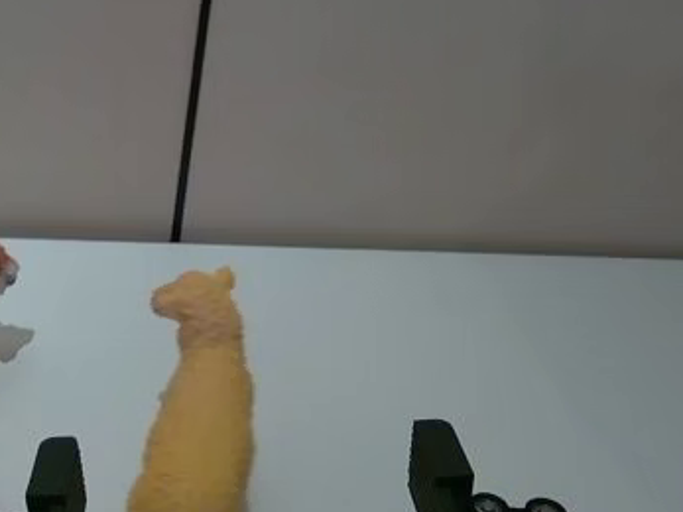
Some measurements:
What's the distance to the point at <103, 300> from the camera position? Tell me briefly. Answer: Looks like 30.6 cm.
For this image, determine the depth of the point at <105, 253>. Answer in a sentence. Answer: The point at <105, 253> sits about 33.2 cm away.
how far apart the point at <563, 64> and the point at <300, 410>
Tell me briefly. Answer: roughly 19.8 cm
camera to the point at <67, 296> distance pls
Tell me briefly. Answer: 30.3 cm.
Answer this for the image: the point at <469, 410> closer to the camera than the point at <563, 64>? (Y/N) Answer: Y
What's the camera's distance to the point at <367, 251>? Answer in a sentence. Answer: The depth is 38.0 cm.
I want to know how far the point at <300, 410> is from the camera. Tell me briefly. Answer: 29.0 cm.
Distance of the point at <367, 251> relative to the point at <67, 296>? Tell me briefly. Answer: About 14.6 cm, straight-line.
